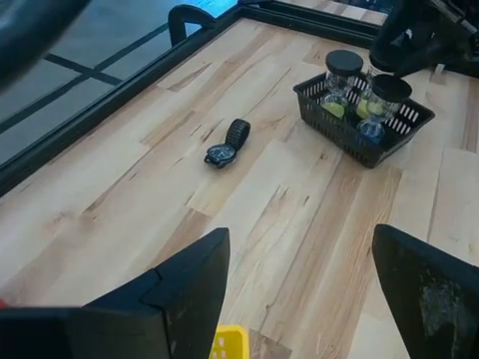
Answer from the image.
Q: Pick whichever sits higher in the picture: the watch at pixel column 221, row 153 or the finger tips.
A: The watch at pixel column 221, row 153
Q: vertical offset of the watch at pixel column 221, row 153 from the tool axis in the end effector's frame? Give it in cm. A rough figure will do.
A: Down by 5 centimetres
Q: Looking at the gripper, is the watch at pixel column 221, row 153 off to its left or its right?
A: Left
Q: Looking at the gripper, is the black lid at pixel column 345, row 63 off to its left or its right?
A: Right
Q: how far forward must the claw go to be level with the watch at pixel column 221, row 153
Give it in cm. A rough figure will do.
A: 29 centimetres
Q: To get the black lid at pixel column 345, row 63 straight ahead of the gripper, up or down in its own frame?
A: Up
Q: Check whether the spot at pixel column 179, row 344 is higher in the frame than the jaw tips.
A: No
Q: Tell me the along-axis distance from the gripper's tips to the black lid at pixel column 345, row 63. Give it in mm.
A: 322 millimetres
